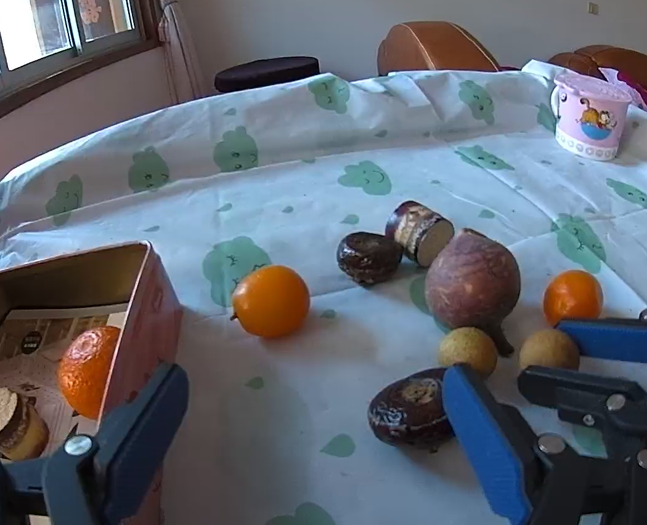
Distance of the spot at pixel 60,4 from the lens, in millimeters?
1099
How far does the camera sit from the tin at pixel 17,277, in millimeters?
190
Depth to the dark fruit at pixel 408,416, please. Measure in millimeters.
126
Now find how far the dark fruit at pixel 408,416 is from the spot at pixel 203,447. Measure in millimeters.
88
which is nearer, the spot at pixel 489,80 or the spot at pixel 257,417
spot at pixel 257,417
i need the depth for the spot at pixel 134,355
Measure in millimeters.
141
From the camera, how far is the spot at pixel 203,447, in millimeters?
144
